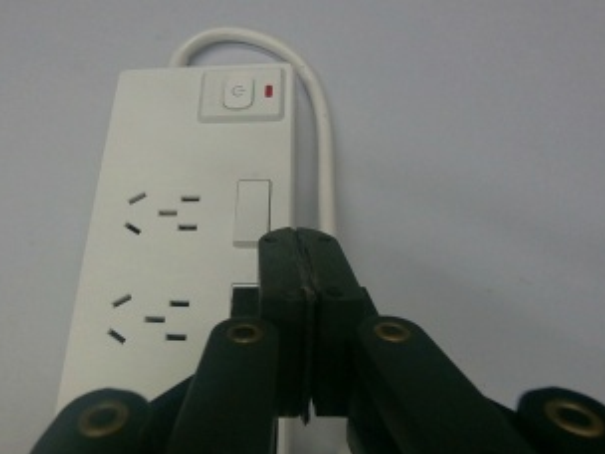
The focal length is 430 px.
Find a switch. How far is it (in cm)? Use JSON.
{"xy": [251, 222], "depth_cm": 17.2}
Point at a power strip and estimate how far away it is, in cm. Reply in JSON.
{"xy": [196, 180], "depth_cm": 18.2}
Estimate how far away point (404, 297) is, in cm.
18.0
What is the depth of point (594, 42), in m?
0.211
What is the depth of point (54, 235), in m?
0.209
